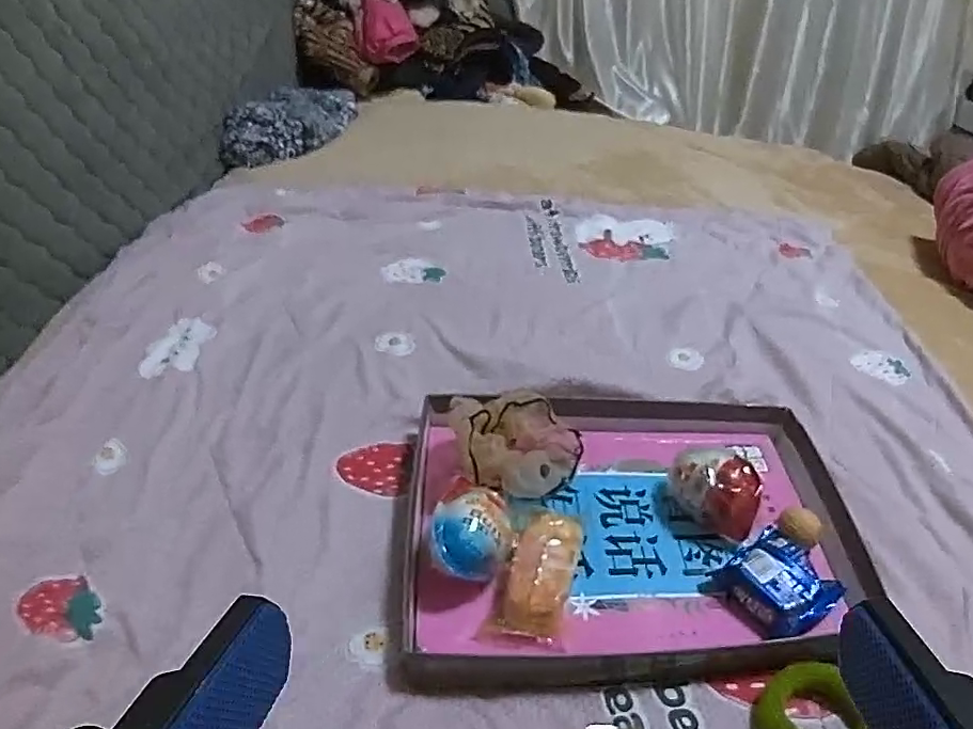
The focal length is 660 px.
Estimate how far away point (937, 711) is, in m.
0.07
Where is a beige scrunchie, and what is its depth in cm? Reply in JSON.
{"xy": [512, 433], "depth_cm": 46.0}
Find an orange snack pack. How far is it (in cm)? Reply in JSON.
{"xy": [544, 572], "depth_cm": 38.4}
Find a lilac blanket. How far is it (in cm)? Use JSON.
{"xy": [239, 428], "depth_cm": 47.3}
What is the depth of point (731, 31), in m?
2.30
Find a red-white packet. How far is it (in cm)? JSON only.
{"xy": [715, 487], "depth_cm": 43.6}
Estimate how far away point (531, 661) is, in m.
0.34
